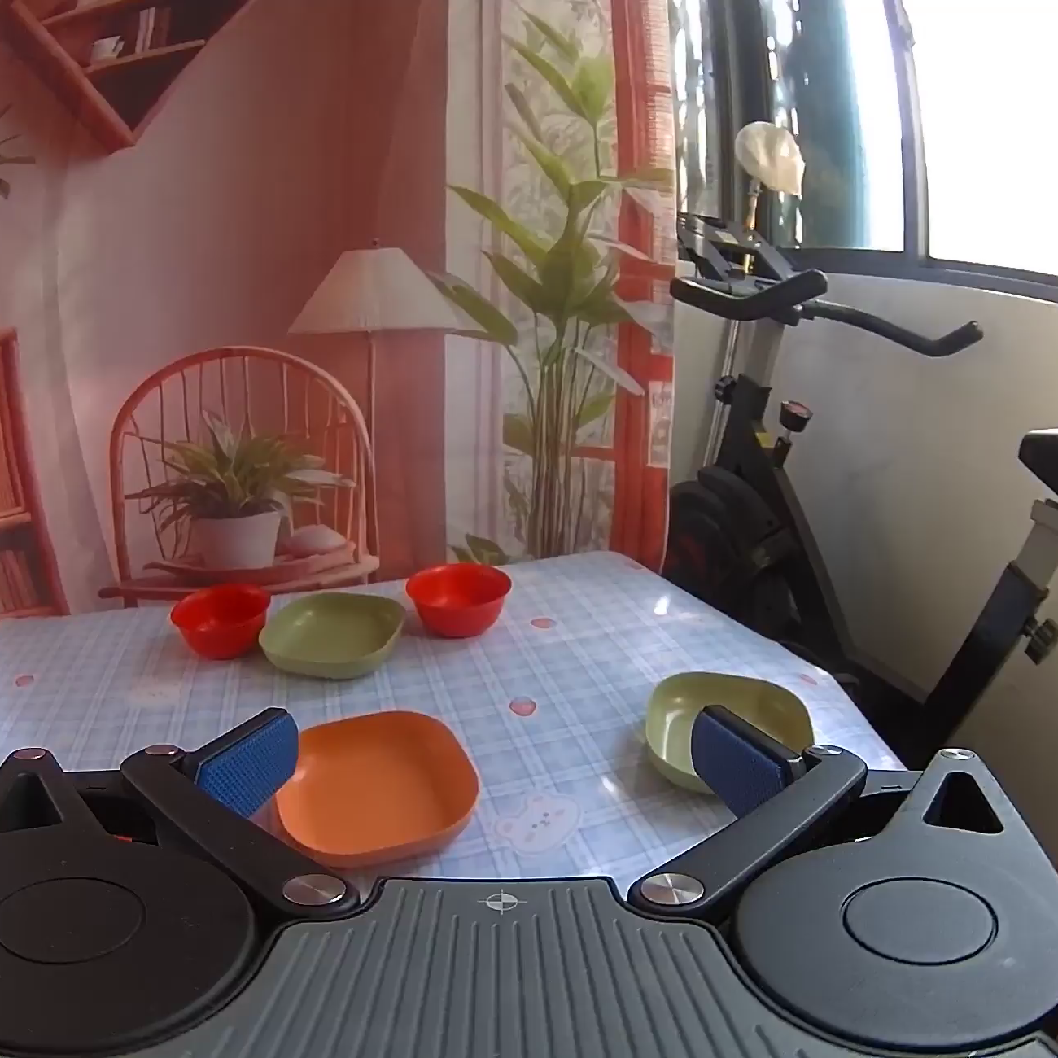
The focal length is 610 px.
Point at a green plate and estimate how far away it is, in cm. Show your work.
Pixel: (330, 633)
Endpoints: (263, 629), (396, 640)
Apparent span = √((396 − 263)² + (640 − 629)²) = 133 px
Real span ≈ 14.7 cm
Distance from the camera = focal length × real span / apparent span = 610 × 14.7 / 133 = 67.4 cm
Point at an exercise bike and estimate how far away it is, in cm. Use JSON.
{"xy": [741, 548], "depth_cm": 100.1}
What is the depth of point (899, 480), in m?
0.952
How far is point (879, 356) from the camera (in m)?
0.944
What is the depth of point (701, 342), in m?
1.296
